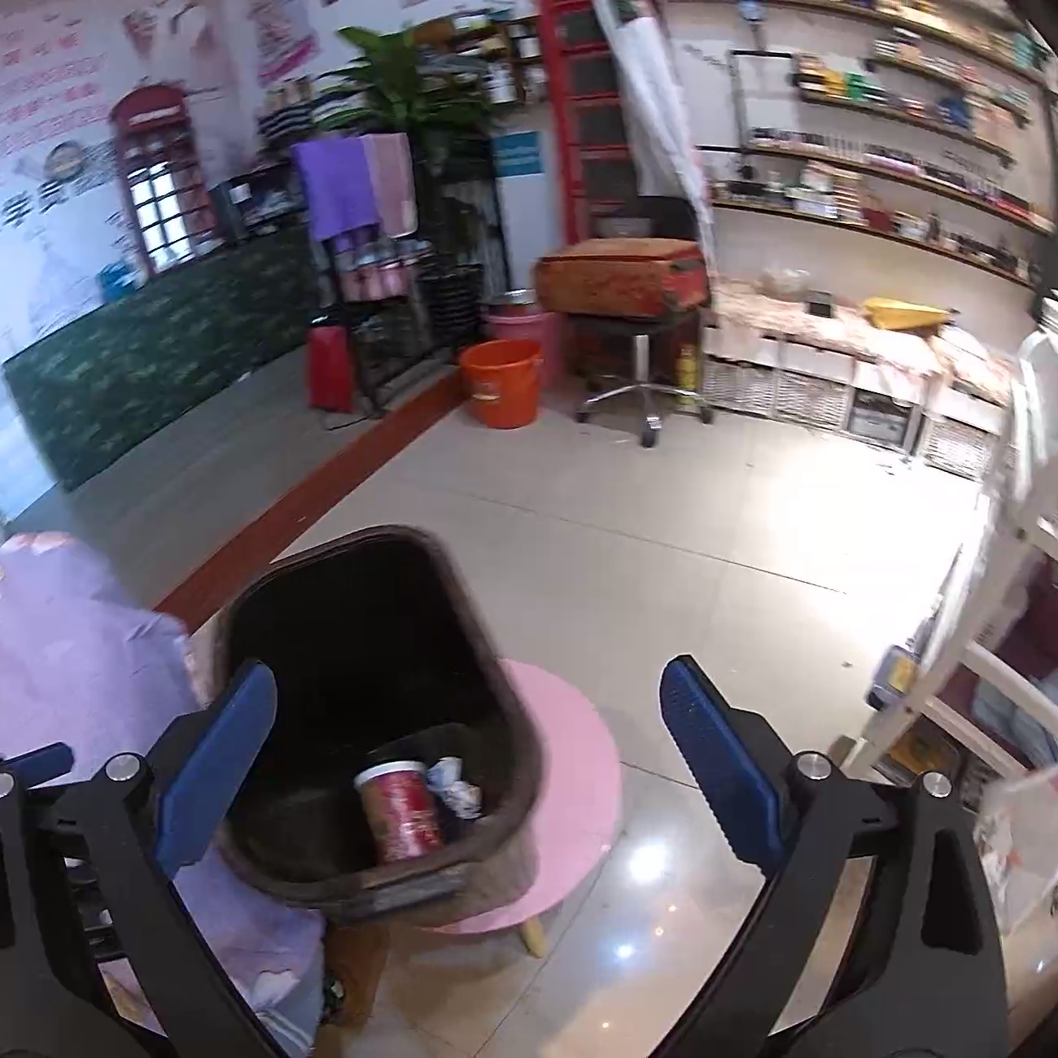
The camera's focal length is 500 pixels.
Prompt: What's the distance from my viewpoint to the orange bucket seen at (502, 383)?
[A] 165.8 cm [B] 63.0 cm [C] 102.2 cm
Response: A

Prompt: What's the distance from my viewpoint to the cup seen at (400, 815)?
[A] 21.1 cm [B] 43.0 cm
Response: B

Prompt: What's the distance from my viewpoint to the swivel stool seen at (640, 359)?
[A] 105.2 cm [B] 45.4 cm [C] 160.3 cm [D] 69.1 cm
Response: C

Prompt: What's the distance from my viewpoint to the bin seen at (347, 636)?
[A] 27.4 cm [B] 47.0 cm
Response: B

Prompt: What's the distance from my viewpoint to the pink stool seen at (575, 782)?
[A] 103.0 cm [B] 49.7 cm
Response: B

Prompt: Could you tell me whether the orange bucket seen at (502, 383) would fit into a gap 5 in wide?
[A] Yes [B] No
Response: B

